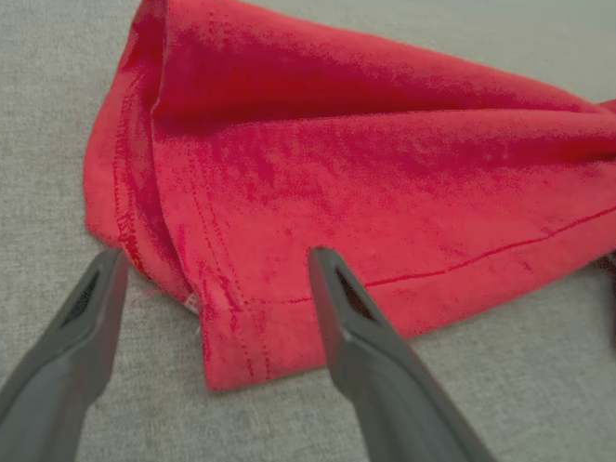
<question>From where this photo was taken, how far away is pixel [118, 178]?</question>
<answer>About 155 mm from the camera.</answer>
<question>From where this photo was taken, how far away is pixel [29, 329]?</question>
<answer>About 120 mm from the camera.</answer>
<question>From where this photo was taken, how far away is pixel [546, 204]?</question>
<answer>About 184 mm from the camera.</answer>
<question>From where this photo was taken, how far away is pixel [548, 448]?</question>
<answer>About 162 mm from the camera.</answer>
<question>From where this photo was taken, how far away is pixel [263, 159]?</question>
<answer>About 164 mm from the camera.</answer>
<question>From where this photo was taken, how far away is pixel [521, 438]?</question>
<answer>About 159 mm from the camera.</answer>
